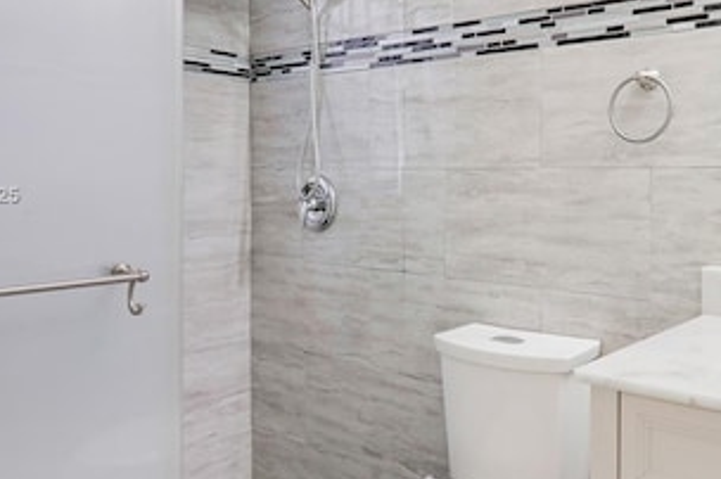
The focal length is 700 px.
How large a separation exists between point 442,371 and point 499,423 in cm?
25

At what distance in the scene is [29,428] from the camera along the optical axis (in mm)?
1509

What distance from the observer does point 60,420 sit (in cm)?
154

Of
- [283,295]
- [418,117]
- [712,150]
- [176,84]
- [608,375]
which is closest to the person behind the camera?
[608,375]

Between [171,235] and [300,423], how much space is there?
997mm

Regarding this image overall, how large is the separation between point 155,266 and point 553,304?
92 cm

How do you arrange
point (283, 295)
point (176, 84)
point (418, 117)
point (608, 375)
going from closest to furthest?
point (608, 375)
point (176, 84)
point (418, 117)
point (283, 295)

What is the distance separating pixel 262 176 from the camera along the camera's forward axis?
2.47 meters

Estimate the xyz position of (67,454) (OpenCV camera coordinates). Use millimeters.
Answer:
(-570, 425, 1551)

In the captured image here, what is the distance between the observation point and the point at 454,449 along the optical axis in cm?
169

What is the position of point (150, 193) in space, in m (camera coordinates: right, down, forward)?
(-0.44, -0.11, 1.60)

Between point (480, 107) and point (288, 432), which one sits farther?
point (288, 432)

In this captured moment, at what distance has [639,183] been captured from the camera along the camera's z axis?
1.48m

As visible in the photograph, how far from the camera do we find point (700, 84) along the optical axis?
54.2 inches

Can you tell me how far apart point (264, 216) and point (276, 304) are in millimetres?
301

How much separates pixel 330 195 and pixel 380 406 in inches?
25.8

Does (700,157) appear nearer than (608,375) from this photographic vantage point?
No

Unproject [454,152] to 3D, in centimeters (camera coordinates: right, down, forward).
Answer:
(26, -24, 187)

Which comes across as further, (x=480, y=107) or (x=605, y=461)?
(x=480, y=107)

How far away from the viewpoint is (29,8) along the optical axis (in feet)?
4.72

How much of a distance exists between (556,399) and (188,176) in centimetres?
141

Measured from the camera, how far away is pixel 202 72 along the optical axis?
238cm

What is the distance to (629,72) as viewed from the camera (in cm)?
149
